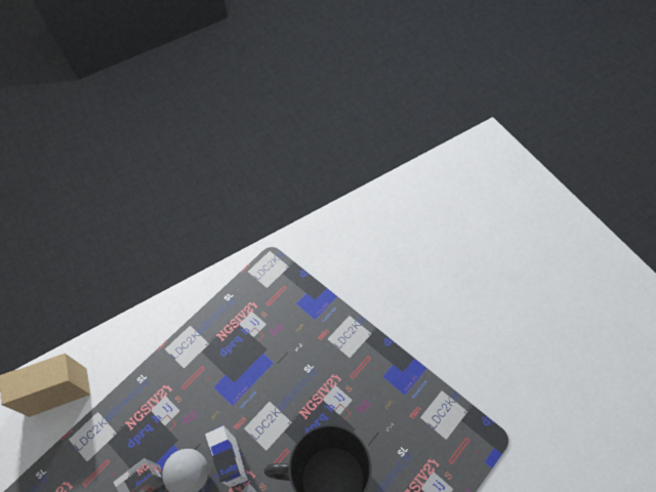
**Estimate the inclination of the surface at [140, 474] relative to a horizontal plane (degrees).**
1°.

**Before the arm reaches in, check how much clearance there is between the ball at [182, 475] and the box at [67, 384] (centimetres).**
15 centimeters.

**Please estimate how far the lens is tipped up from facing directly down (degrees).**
30°.

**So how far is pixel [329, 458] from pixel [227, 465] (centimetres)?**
13 centimeters.

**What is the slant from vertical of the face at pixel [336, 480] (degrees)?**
90°.

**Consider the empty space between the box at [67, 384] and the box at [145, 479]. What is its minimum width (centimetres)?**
13 centimeters.

